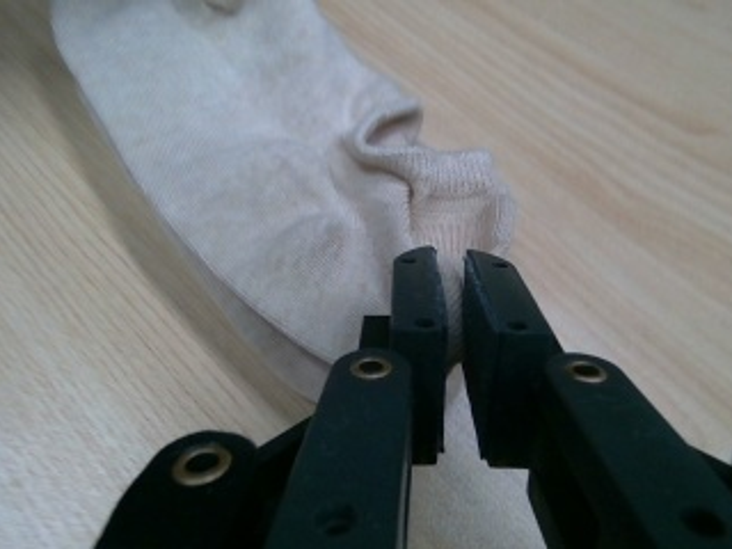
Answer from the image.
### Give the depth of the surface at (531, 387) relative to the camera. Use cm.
7.4

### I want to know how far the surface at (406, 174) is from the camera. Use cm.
13.0

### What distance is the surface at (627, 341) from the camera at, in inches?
5.5

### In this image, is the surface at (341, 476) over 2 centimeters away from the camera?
Yes

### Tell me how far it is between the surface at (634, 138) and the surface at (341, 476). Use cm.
19.0

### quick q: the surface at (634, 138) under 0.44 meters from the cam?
Yes

